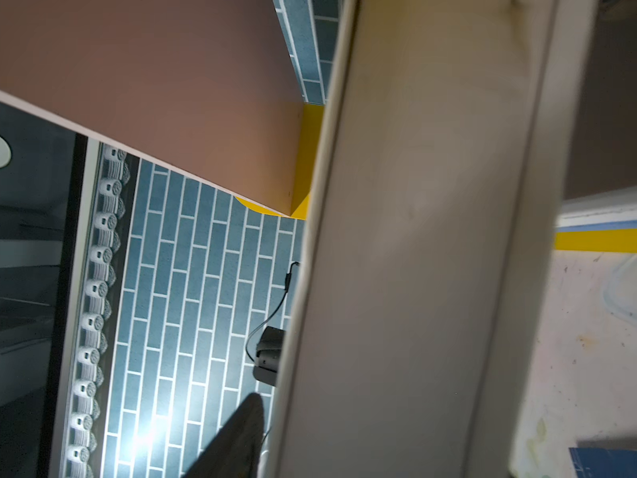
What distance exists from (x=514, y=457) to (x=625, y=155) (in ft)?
1.50

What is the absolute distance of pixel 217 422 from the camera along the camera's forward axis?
0.66 metres

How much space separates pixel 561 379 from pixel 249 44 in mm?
495

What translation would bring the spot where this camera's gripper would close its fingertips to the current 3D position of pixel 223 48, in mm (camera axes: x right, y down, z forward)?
(-79, -193, 131)

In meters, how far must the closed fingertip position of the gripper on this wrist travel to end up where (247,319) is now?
0.62

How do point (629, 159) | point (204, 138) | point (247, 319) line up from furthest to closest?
point (247, 319)
point (204, 138)
point (629, 159)

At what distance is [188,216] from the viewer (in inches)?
27.28

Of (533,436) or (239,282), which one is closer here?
(533,436)

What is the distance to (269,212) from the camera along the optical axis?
52.4 cm

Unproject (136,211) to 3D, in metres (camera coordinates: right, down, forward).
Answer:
(-0.446, -0.061, 0.707)

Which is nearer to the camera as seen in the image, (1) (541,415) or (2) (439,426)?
(2) (439,426)

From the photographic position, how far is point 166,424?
67.6cm

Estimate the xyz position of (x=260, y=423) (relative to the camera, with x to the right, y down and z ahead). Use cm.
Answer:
(-1.9, 5.8, 8.9)

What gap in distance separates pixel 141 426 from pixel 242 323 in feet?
1.14

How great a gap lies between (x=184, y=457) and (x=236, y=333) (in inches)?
12.37

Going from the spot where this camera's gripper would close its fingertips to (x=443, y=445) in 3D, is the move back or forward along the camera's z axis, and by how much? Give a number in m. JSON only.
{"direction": "back", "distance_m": 0.045}

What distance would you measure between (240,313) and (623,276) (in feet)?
2.19

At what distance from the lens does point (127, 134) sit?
144 millimetres

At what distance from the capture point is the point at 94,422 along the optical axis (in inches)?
27.33

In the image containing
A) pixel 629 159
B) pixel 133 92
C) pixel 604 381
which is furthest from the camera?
pixel 604 381

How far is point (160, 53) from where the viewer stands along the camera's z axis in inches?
6.27

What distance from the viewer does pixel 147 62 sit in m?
0.15

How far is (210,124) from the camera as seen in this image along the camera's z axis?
0.707 ft

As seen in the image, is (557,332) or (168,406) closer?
(557,332)

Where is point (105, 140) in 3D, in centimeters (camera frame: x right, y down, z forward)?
(-10.0, -4.3, 13.8)

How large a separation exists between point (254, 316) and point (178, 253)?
0.24 meters

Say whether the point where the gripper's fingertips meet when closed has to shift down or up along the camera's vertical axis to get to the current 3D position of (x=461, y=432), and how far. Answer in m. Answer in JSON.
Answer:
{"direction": "up", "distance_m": 0.021}
